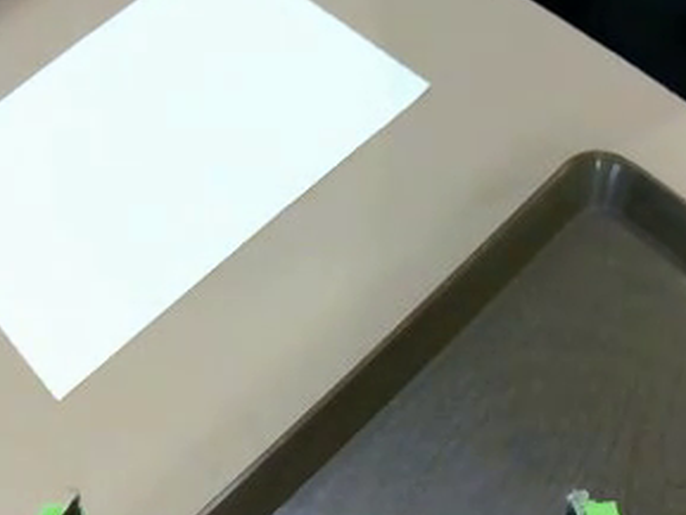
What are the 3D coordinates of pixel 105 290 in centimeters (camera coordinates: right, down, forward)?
(-14.3, 2.0, 50.9)

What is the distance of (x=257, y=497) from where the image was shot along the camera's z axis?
0.419 metres

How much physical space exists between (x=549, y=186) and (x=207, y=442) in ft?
0.752

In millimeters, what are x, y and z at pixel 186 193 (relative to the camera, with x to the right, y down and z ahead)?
(-97, -40, 531)

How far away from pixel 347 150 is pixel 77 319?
7.59 inches

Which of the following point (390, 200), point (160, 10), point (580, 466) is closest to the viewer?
point (580, 466)

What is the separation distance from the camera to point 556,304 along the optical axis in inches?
17.63

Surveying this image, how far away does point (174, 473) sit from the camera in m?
0.445

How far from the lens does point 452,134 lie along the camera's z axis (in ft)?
1.679

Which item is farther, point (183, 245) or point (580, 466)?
point (183, 245)

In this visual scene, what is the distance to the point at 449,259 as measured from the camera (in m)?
0.474

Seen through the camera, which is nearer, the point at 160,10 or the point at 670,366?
the point at 670,366

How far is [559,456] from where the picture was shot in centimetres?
41.0

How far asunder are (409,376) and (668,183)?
0.605ft

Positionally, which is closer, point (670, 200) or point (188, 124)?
point (670, 200)

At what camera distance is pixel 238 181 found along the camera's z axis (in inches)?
20.76

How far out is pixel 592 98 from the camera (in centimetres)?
50.6

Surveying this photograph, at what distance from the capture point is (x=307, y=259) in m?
0.491

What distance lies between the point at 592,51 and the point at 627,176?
106 millimetres

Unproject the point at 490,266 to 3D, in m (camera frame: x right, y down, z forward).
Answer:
(0.078, 0.005, 0.451)

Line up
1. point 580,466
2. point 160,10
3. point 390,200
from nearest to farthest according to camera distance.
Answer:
1. point 580,466
2. point 390,200
3. point 160,10

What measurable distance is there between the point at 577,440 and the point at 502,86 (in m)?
0.225

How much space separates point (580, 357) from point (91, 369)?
27.3 centimetres
